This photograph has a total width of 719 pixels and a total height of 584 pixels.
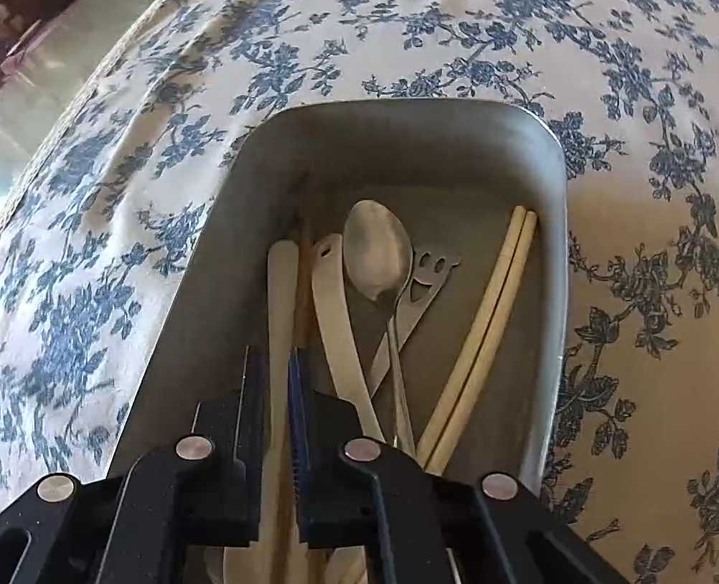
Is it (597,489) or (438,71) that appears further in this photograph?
(438,71)

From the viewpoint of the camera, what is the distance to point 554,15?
235 millimetres

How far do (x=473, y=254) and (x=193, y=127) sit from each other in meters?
0.210

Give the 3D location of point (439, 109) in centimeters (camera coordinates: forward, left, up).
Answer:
(15.4, -3.2, 6.7)

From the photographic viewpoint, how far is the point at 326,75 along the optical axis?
258 mm

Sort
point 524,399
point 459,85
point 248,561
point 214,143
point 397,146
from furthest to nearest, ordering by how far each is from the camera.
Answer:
point 214,143
point 459,85
point 397,146
point 524,399
point 248,561

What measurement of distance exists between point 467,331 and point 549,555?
0.366 feet

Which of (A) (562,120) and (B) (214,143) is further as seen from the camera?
(B) (214,143)

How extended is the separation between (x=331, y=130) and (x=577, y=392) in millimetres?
142

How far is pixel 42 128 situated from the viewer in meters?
0.361

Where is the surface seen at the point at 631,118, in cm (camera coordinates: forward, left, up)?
(18.9, -14.9, 8.4)

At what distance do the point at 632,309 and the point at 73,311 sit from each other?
290 mm

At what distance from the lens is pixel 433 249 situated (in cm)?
18.4

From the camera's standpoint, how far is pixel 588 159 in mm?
186

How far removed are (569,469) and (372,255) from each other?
11.3cm

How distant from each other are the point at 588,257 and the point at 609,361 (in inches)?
1.74

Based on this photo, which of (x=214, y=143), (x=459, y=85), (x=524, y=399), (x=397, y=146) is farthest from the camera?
(x=214, y=143)

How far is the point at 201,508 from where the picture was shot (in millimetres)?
69

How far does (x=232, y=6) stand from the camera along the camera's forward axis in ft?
1.120

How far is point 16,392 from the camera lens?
8.08 inches

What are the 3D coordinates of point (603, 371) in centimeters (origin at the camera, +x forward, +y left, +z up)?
(14.8, -9.4, -3.1)

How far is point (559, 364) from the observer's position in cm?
10.4

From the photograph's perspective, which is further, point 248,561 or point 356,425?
point 248,561
